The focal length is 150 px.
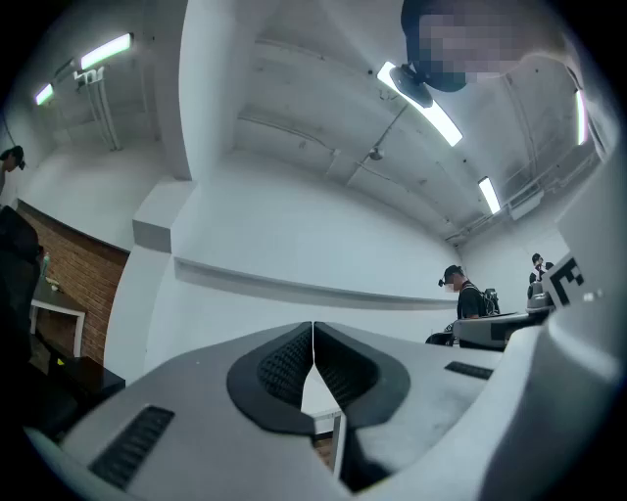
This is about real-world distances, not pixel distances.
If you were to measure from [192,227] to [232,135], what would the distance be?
138.7cm

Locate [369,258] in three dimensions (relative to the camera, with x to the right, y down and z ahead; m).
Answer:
(0.694, 0.099, 1.722)

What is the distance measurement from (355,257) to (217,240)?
1.399 m

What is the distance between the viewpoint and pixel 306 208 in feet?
5.502

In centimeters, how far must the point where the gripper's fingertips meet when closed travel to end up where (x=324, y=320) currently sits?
139.7

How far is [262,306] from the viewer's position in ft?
3.940

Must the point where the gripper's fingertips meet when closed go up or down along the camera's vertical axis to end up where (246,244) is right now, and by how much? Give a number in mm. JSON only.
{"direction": "up", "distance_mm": 110}

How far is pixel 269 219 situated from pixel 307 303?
35.46 inches

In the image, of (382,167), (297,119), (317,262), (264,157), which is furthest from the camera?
(382,167)

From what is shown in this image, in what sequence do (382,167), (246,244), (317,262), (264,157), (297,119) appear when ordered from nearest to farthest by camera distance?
1. (246,244)
2. (317,262)
3. (297,119)
4. (264,157)
5. (382,167)

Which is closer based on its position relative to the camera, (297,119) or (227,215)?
(227,215)

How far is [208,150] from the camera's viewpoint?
1.145m

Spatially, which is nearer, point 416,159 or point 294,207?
point 294,207

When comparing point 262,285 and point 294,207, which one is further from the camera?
point 294,207

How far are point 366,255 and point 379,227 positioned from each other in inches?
26.02

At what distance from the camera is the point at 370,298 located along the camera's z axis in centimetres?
166.7

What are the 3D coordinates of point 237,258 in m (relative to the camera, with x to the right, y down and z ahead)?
(-0.616, 0.067, 1.143)

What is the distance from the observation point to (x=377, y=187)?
87.94 inches

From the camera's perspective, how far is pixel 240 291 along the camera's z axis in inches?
46.75

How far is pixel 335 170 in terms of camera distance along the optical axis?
2033mm

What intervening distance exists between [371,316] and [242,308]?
4.521ft

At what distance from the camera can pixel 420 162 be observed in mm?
1913

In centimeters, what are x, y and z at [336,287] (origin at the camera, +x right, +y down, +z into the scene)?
(23.0, 35.1, 138.2)

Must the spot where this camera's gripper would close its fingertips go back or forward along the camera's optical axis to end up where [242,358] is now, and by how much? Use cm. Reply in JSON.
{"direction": "back", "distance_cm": 5.2}

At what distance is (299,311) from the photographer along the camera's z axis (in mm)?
1305

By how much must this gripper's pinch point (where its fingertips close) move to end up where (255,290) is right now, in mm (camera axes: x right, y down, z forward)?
(-515, 298, 1132)

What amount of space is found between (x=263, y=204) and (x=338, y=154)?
3.865 feet
